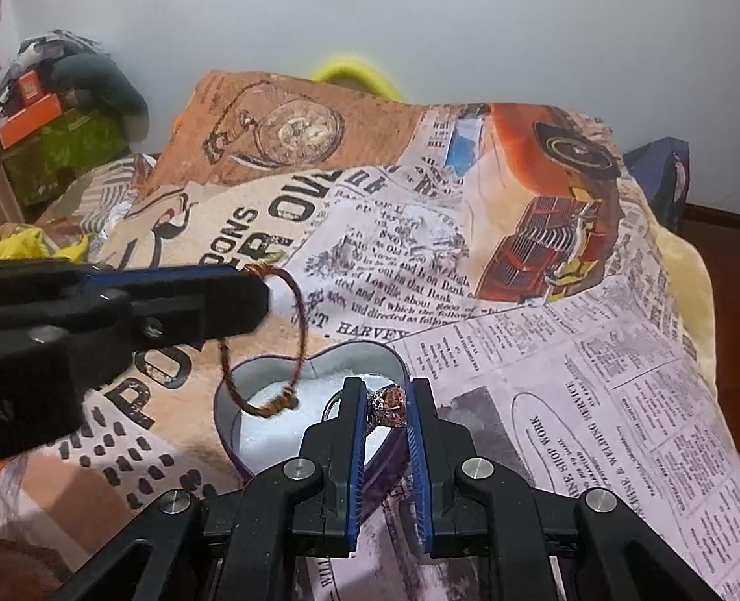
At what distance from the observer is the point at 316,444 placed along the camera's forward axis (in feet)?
0.291

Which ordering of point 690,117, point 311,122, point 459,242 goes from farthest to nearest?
point 690,117, point 311,122, point 459,242

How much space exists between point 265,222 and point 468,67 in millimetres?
1136

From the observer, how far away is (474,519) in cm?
6.7

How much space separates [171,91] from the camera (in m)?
1.321

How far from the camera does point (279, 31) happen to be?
3.714 feet

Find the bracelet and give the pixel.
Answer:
(298,318)

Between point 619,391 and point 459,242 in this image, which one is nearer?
point 619,391

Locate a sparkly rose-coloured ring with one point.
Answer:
(388,405)

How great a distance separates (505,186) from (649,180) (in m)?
0.933

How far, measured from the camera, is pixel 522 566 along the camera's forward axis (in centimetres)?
4.9

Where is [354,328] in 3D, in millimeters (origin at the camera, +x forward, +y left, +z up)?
(267, 10, -19)

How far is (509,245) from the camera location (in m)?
0.313

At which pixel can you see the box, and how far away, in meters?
(226, 416), 0.189 meters

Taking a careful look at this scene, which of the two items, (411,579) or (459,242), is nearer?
(411,579)

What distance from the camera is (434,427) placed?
9.3cm

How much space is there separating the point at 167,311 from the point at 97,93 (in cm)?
170.7

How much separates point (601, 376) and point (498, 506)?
18.4 cm

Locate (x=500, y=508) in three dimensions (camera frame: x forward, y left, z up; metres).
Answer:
(0.065, -0.024, -0.039)

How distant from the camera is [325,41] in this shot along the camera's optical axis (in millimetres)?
1143
